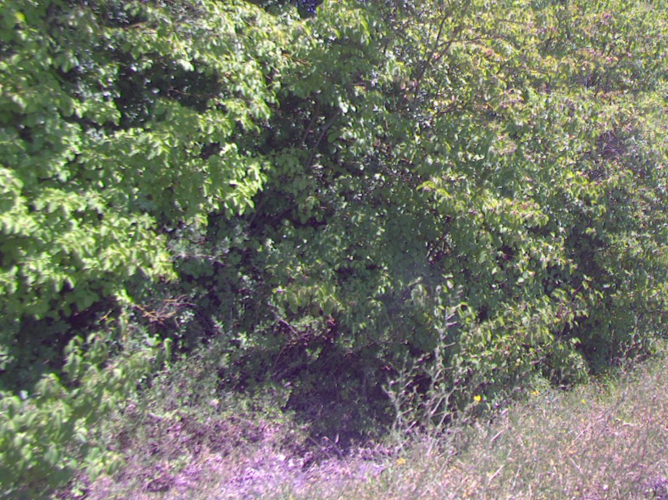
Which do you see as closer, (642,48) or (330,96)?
(330,96)

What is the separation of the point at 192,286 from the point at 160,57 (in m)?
1.78

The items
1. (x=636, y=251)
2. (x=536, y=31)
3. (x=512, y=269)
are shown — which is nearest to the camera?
(x=536, y=31)

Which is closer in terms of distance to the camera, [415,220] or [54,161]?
[54,161]

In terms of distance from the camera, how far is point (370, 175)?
5.60 metres

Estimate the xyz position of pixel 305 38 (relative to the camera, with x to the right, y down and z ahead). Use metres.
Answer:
(-0.22, -1.61, 5.09)

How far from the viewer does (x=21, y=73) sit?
3.87m

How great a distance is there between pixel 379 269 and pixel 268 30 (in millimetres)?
1833

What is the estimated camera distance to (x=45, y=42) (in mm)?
3596

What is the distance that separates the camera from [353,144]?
474 centimetres

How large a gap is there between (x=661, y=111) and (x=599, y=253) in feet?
6.32

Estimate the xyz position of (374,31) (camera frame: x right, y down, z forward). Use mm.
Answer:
(305, -1570, 4754)

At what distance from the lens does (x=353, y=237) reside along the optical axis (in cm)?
491

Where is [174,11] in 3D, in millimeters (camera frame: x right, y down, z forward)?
(-971, -1411, 4018)

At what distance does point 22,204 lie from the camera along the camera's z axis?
3459 millimetres

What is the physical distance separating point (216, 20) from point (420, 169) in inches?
66.9

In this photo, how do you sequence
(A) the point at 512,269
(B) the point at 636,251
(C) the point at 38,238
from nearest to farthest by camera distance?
1. (C) the point at 38,238
2. (B) the point at 636,251
3. (A) the point at 512,269

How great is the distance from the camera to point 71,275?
3555mm

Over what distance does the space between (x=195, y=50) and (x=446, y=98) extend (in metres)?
2.00

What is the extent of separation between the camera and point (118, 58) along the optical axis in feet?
16.1

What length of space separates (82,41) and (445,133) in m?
2.35

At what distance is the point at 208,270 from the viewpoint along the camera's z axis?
5.94 metres

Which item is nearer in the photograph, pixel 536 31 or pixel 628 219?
pixel 536 31
